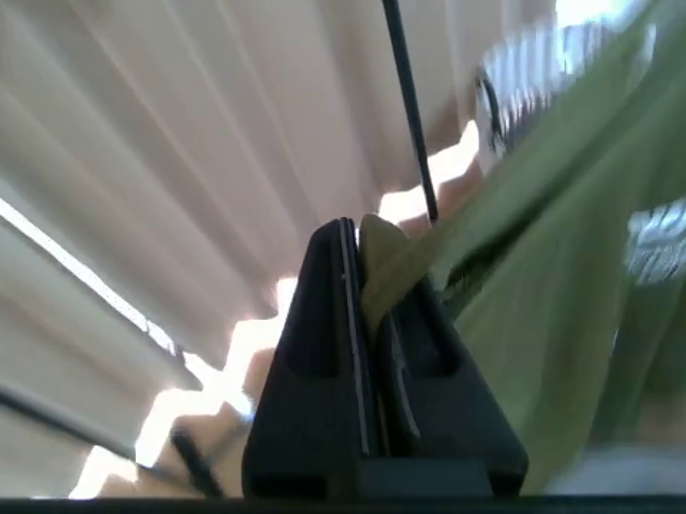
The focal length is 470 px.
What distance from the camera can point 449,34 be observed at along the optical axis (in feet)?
3.760

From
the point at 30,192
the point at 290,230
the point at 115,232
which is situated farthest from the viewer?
the point at 290,230

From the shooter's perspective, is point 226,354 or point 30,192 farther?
point 226,354

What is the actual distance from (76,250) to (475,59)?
3.466 ft

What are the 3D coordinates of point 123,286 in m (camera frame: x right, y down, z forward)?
(-0.437, 0.058, 0.908)

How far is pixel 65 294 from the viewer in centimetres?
84.4

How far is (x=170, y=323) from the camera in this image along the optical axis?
3.402ft

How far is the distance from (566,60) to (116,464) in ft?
4.691

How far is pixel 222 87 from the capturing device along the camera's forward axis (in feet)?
2.740

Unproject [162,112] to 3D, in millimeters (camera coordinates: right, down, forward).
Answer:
(-318, -254, 804)

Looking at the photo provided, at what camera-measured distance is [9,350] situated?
2.735ft

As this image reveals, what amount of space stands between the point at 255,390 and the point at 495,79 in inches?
36.10

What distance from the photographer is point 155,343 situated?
3.385 feet

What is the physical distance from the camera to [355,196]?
1.225 m

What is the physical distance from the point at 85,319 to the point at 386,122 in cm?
79.8

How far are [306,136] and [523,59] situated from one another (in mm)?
498

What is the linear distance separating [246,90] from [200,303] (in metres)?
0.502

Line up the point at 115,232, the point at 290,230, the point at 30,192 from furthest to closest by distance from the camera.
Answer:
the point at 290,230, the point at 115,232, the point at 30,192

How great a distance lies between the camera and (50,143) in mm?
714

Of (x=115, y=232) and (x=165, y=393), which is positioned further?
(x=165, y=393)

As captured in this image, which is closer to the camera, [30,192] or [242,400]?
[30,192]

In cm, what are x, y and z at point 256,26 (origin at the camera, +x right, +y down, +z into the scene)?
(-15.7, -41.5, 83.2)

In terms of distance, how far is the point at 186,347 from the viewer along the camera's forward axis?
1.100m
